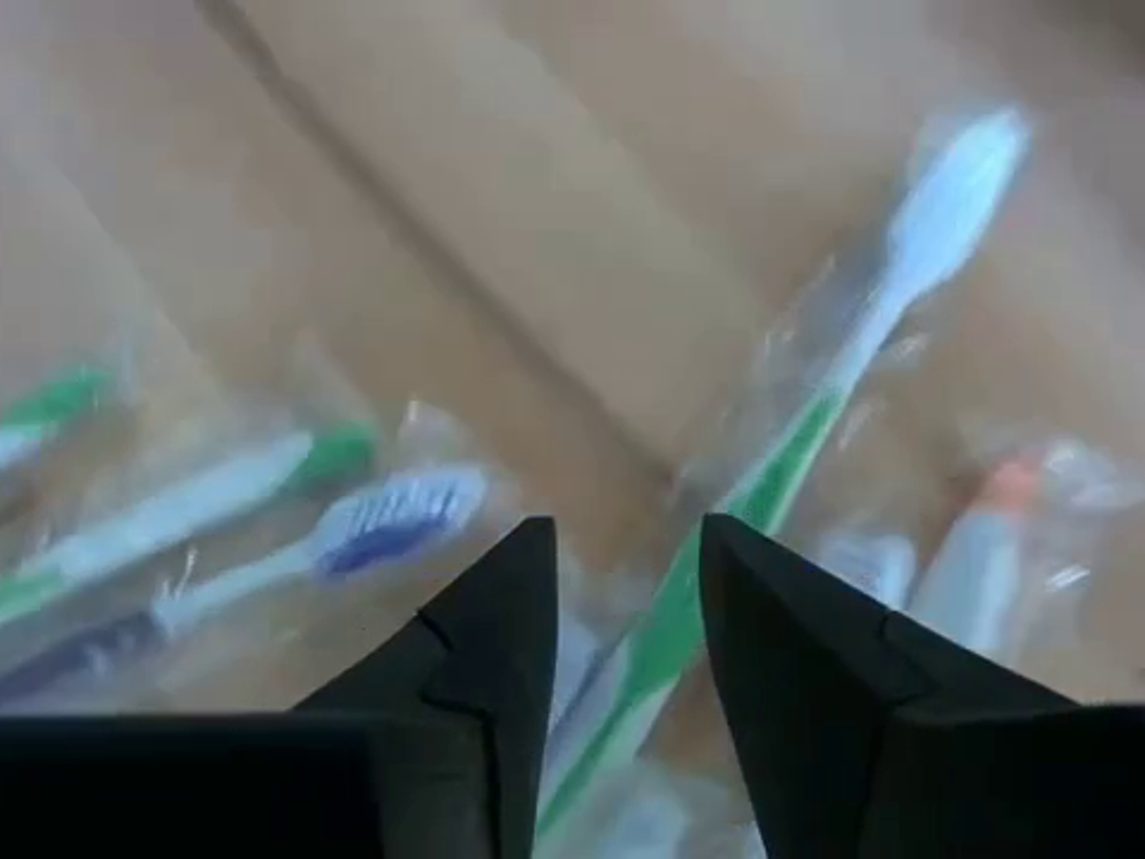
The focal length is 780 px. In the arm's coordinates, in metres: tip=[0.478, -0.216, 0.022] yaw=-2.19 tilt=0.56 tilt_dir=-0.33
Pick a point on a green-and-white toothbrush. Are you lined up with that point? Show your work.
Green-and-white toothbrush: at (838, 409)
Spot straight below the gripper: (660, 560)
Gap right in the image: about 0.032 m
Gap up in the image: about 0.025 m
Image right, in the arm's axes = (cos(yaw), sin(yaw)) = (cos(-2.19), sin(-2.19)) = (-0.580, -0.814)
Image up, in the arm's axes = (-sin(yaw), cos(yaw)) = (0.814, -0.580)
Move = gap right * image right + gap up * image up = 0.032 * (-0.580, -0.814) + 0.025 * (0.814, -0.580) = (0.002, -0.041) m
New position = tip + move = (0.478, -0.216) + (0.002, -0.041) = (0.480, -0.257) m
Distance to move = sqrt(0.002^2 + (-0.041)^2) = 0.041 m
Lined up (within 0.02 m)? 0.041 >= 0.02, so no
